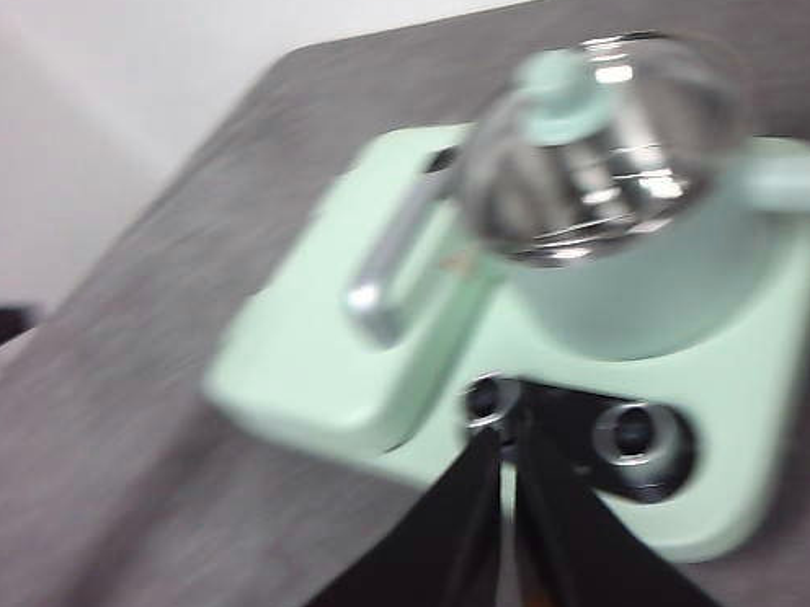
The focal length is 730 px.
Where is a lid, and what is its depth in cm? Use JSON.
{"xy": [609, 129], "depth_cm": 35.3}
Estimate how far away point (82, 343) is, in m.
0.785
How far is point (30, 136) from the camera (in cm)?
136.1
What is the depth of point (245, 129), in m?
0.967
